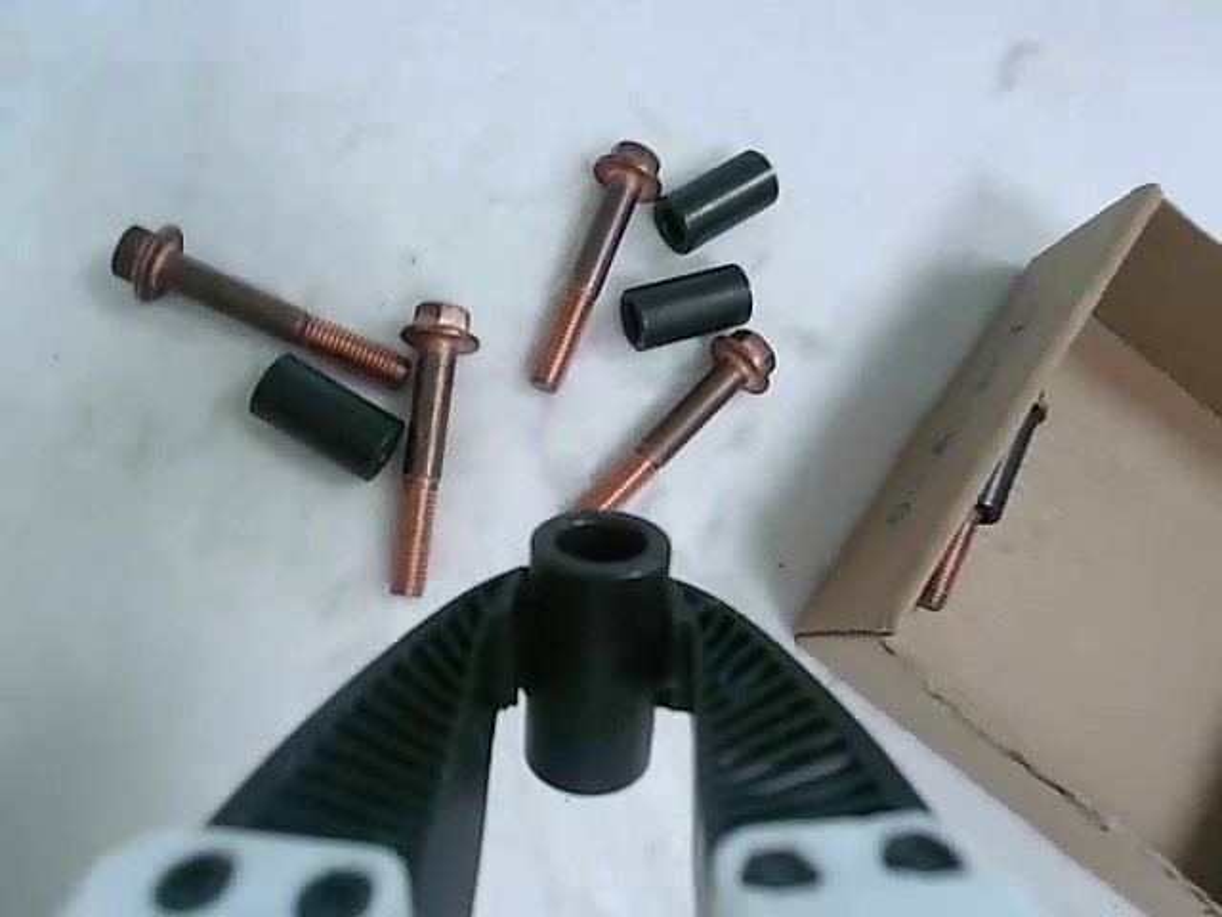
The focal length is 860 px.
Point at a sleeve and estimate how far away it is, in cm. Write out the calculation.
Location: (596, 660)
Endpoints: (593, 511), (593, 793)
Apparent size = 793 − 511 = 282 px
Actual size ≈ 4.2 cm
Distance = focal length × actual size ÷ apparent size = 860 × 4.2 ÷ 282 = 12.8 cm
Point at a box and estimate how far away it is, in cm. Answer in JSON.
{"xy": [949, 501], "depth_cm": 20.5}
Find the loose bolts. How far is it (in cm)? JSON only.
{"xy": [426, 430], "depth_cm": 22.2}
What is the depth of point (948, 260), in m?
0.277
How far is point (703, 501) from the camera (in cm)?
24.4
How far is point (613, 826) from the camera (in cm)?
21.9
